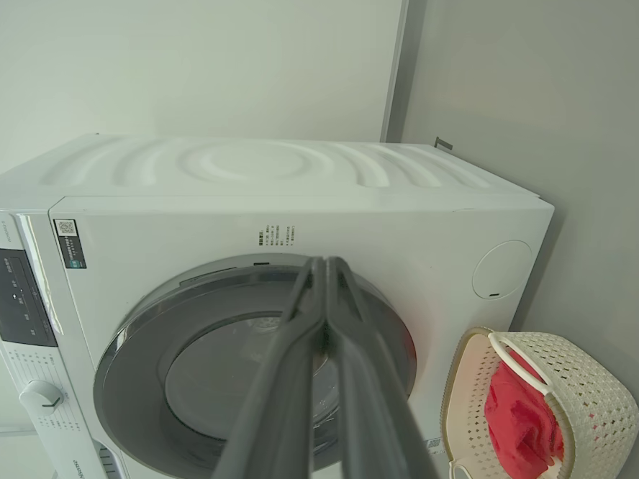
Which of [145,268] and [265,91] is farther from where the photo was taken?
[265,91]

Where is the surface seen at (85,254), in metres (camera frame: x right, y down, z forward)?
(-0.234, 0.015, 0.345)

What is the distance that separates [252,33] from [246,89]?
0.410ft

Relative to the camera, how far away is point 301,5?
0.802m

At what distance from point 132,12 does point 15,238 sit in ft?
2.133

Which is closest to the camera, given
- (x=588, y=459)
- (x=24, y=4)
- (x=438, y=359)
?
(x=588, y=459)

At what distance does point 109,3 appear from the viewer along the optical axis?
727 mm

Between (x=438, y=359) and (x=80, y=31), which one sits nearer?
(x=438, y=359)

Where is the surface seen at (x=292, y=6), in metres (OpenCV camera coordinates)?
(-0.062, -0.538, 0.800)

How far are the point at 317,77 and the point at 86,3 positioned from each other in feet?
1.733

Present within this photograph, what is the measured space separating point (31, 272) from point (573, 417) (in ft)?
1.825

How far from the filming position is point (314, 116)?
2.998 ft

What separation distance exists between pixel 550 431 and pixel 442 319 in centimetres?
16.8

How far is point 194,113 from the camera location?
858 millimetres

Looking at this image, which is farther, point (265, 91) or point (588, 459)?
point (265, 91)

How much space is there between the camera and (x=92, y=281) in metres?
0.360

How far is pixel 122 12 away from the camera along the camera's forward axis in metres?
0.738

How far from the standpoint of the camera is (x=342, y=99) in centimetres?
90.7

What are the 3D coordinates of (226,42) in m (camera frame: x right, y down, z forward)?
(-0.216, -0.456, 0.803)

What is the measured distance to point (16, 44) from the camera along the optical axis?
28.70 inches

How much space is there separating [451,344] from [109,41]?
0.914 meters

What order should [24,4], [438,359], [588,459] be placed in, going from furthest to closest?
[24,4], [438,359], [588,459]

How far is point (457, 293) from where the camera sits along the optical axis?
0.463 m
